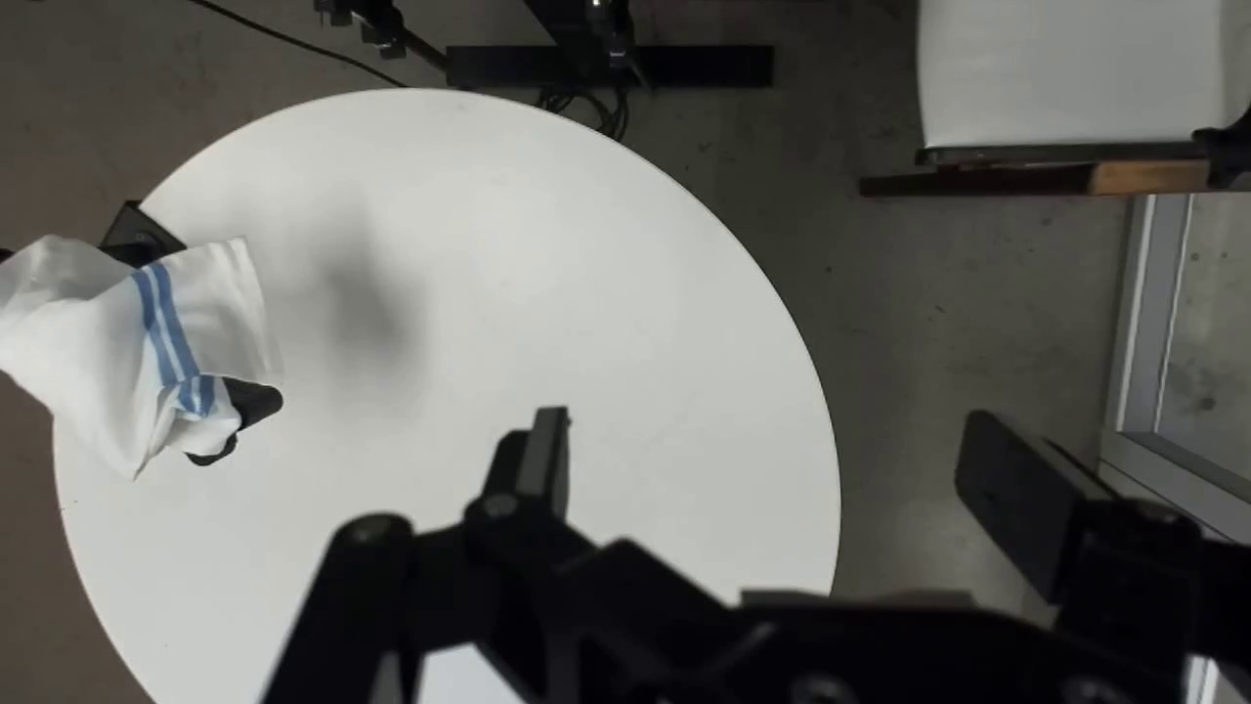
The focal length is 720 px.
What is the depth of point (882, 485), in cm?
146.8
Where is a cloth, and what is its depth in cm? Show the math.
Pixel: (128, 338)
Opposite edges: (140, 269), (140, 470)
Apparent span = 470 - 269 = 201 px
Real span ~ 15.6 cm
Distance from the camera = focal length * real span / apparent span = 720 * 15.6 / 201 = 55.9 cm
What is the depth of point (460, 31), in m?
1.422
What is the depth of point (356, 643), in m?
0.087
